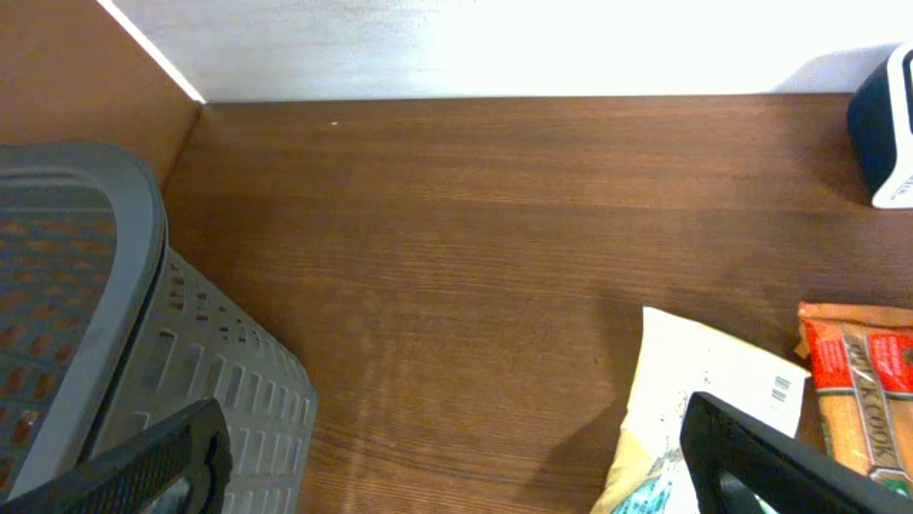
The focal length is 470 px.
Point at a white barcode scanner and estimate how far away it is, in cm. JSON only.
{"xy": [879, 116], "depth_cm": 42.0}
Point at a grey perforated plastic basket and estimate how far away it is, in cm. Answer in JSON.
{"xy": [129, 341], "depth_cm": 17.7}
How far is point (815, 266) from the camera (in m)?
0.413
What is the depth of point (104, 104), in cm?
52.9
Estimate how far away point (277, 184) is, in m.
0.571
